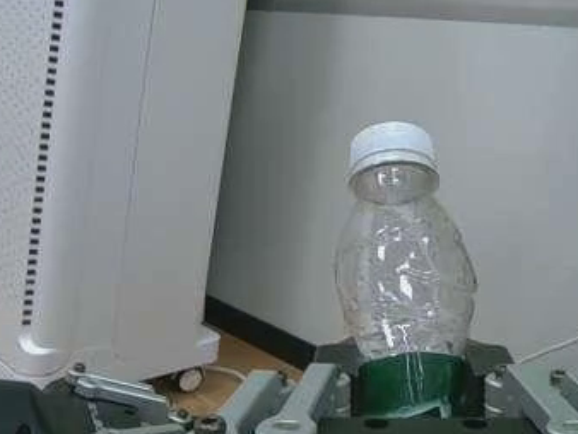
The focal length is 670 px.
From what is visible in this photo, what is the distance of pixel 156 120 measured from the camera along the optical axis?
0.981m

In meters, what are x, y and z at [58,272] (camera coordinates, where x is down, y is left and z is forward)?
(0.074, 0.301, 0.934)

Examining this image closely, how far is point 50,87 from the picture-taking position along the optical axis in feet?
2.920

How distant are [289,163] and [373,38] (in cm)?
30.5

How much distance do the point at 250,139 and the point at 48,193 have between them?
0.580 metres

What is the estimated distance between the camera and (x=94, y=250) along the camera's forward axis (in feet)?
3.152

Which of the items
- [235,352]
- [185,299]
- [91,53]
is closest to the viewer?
[91,53]

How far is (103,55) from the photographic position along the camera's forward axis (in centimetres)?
89.8

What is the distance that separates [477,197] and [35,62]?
2.181 ft

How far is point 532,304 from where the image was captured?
3.230ft

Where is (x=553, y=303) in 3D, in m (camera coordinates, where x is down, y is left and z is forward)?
(0.130, -0.395, 0.961)

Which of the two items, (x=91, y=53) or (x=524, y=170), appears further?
(x=524, y=170)

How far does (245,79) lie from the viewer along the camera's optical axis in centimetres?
142.6

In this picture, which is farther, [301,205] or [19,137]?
[301,205]

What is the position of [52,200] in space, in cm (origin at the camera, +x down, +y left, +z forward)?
(-2.1, 30.4, 91.4)

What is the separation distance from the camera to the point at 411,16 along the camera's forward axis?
113.0 centimetres

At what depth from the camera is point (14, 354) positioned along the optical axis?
0.955 metres

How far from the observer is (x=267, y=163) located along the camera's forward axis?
4.569 feet

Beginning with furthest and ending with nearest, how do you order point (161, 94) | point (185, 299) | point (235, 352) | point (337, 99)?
point (235, 352)
point (337, 99)
point (185, 299)
point (161, 94)

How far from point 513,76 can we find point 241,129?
2.066ft

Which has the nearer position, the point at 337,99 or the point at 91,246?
the point at 91,246

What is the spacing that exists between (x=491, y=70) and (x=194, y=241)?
543mm

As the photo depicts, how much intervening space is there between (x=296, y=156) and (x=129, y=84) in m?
0.466
